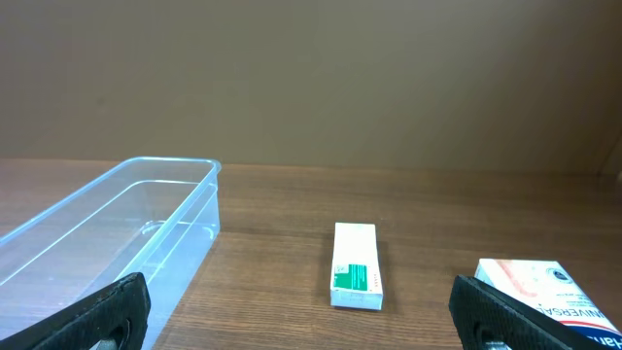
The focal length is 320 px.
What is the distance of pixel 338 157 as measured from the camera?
2.060ft

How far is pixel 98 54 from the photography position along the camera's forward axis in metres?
0.572

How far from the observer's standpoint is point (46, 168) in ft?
2.068

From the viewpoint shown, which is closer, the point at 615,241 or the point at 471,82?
the point at 615,241

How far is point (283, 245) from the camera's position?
409 mm

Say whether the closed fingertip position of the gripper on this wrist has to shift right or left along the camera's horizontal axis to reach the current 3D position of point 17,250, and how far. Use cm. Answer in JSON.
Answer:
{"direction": "left", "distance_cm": 25.0}

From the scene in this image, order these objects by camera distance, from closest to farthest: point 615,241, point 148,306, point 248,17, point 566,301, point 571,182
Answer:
1. point 148,306
2. point 566,301
3. point 615,241
4. point 248,17
5. point 571,182

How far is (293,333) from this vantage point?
29.2cm

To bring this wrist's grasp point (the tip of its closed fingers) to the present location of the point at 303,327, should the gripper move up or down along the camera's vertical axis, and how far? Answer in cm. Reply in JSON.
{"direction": "down", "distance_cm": 11.1}

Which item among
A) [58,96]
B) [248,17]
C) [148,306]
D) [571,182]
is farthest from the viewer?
[58,96]

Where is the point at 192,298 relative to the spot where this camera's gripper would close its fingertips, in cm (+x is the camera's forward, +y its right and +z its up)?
(23.5, -12.1, -9.7)

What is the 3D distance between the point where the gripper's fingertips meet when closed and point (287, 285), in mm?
269

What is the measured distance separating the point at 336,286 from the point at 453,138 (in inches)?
16.22

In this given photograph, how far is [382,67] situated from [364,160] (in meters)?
0.179

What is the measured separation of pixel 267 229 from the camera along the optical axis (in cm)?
44.0

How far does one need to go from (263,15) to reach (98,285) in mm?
456

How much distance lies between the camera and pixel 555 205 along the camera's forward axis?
492 mm

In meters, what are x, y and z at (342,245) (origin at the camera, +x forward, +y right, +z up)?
(0.372, 0.041, -0.084)

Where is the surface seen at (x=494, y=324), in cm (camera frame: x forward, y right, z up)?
(7.6, 4.5, -3.7)

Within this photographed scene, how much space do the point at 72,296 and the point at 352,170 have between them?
458 millimetres

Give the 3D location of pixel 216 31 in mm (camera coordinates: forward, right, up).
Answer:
(540, -158, 245)

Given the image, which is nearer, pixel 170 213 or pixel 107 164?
pixel 170 213

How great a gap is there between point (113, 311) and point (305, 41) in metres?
0.531

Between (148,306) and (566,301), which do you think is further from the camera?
(566,301)

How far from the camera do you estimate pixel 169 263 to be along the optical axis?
11.49 inches

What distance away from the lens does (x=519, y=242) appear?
41.0 cm

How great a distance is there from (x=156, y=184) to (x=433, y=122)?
478mm
